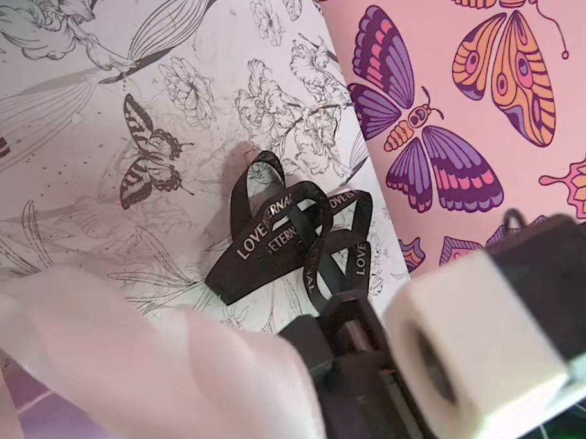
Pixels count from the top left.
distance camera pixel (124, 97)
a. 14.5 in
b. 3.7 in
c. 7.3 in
a.
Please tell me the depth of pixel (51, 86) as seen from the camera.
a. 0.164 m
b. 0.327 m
b.
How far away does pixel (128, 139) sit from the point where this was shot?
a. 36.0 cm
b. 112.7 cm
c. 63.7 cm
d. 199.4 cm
a.
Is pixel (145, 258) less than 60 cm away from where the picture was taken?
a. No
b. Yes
b.
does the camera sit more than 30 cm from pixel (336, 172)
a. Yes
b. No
a.
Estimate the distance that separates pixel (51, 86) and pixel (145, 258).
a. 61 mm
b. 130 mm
b.
